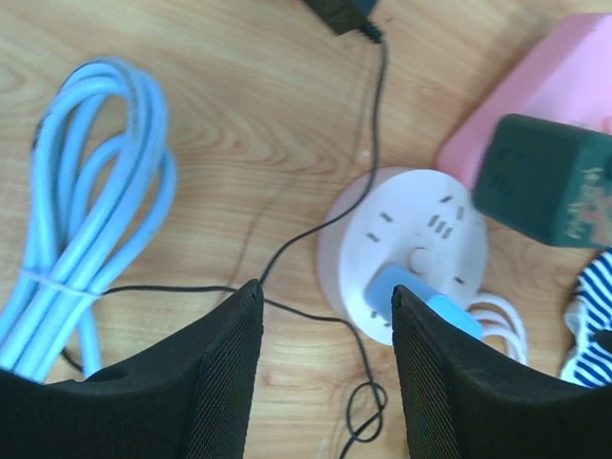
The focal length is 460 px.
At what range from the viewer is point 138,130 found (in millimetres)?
182

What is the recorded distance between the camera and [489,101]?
27.0cm

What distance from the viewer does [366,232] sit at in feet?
0.768

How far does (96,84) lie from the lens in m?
0.187

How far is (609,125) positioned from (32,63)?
0.316m

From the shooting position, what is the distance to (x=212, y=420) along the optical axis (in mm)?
86

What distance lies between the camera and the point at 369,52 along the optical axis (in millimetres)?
252

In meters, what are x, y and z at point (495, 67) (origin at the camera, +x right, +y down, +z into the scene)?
(0.122, -0.105, 0.288)

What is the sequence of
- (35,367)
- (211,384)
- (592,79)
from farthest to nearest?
(592,79), (35,367), (211,384)

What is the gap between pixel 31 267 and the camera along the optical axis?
187 millimetres

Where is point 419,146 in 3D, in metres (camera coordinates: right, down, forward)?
(0.069, -0.050, 0.274)

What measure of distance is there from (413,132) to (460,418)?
22.5cm

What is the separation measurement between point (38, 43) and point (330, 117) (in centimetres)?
13.7

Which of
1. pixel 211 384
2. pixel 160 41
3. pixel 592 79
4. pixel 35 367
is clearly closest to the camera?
pixel 211 384

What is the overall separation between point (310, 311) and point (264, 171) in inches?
3.29

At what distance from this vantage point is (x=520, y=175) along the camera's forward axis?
0.224 meters

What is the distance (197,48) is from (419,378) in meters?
0.183

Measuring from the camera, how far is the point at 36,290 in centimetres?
18.7

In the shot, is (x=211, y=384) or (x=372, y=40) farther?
(x=372, y=40)

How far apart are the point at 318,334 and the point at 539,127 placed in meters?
0.162

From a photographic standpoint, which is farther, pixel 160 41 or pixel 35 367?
pixel 160 41

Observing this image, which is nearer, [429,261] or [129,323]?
[129,323]

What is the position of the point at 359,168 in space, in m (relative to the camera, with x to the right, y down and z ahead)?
(0.031, -0.035, 0.260)
